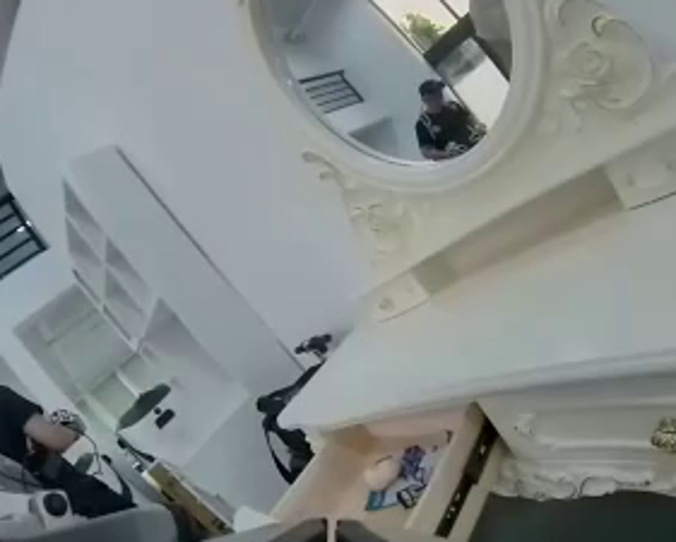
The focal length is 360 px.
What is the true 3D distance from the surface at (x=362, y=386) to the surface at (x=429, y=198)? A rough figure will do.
approx 16 in
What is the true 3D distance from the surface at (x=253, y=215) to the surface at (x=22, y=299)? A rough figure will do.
approx 118 in
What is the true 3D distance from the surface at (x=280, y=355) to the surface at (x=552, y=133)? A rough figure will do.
approx 47 in
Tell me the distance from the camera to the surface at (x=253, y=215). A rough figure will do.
About 45 in from the camera.
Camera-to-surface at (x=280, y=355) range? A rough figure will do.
Somewhere near 56 in.
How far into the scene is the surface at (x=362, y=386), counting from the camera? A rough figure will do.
Looks like 24 in.
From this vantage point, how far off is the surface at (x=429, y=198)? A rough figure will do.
That's 29 in.
